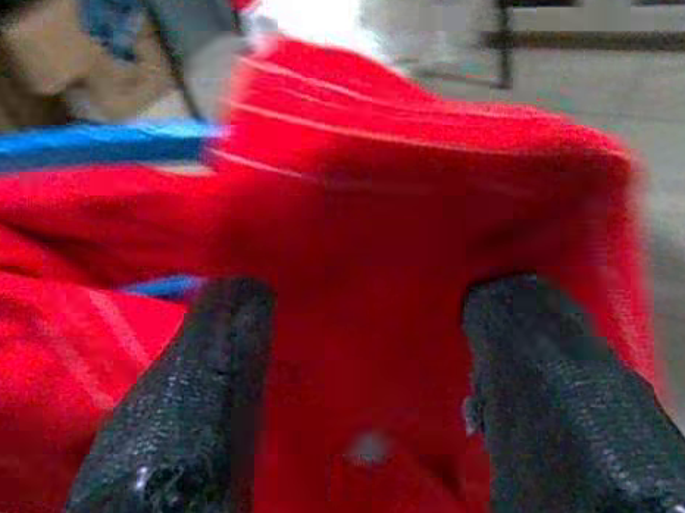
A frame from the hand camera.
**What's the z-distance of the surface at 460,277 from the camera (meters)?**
0.095

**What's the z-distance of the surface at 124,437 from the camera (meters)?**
0.061

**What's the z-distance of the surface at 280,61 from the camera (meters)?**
0.089

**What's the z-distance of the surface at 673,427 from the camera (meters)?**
0.063

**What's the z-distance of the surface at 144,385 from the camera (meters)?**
0.067

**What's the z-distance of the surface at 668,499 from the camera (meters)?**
0.055

